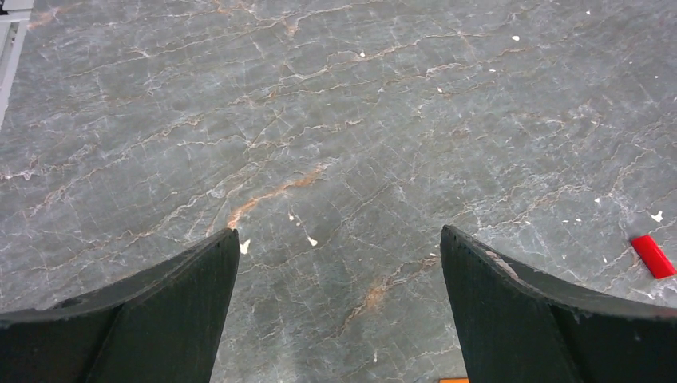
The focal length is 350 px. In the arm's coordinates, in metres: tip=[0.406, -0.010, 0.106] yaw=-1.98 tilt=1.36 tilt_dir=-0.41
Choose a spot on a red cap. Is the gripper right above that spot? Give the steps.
Red cap: pixel (659, 265)
Where the gripper would land: (339, 284)
Error right in the image ~ 0.224 m
Error up in the image ~ 0.011 m
Image right, in the arm's axes = (cos(yaw), sin(yaw)) = (cos(-1.98), sin(-1.98)) = (-0.398, -0.917)
Image up, in the arm's axes = (-sin(yaw), cos(yaw)) = (0.917, -0.398)
Move = error right * image right + error up * image up = 0.224 * (-0.398, -0.917) + 0.011 * (0.917, -0.398) = (-0.079, -0.210) m
Target = tip + move = (0.406, -0.010) + (-0.079, -0.210) = (0.327, -0.220) m
Distance to move = sqrt((-0.079)**2 + (-0.210)**2) = 0.224 m
Lined up (within 0.02 m)? 0.224 >= 0.02, so no
